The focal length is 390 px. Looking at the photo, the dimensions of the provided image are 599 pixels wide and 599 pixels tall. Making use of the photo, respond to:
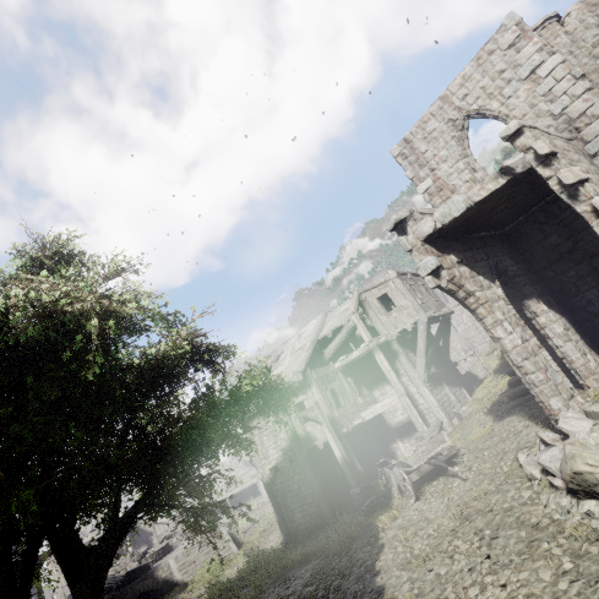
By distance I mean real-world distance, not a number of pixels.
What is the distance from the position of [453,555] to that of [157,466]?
6124mm

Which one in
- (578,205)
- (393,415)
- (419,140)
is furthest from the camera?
(393,415)

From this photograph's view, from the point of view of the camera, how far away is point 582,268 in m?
13.1

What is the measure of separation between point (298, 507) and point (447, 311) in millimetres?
13328

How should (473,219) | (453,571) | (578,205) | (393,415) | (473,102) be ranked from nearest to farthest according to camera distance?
(453,571)
(578,205)
(473,219)
(473,102)
(393,415)

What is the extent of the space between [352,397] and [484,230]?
414 inches

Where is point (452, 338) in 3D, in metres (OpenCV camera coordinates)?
(18.02, 4.56, 47.77)

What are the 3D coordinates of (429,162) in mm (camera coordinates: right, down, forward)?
(5219, -5576, 15993)

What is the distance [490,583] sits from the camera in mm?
6683

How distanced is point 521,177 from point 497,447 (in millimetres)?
7926

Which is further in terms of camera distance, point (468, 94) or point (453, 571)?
point (468, 94)

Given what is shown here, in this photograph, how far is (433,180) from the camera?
52.6ft

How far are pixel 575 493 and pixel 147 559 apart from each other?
29918 millimetres

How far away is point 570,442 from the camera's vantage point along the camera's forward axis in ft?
23.3

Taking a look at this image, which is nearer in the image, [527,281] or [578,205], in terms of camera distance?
[578,205]

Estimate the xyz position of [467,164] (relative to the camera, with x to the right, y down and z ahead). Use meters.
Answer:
(6.26, -5.08, 14.92)

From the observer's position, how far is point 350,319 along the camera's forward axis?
788 inches

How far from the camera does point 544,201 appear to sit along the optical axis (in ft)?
44.2

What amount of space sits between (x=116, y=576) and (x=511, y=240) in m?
30.7

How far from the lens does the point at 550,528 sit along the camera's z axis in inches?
276

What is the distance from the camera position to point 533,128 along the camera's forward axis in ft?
32.7

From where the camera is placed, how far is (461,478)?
1186 cm

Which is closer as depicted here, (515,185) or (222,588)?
(515,185)
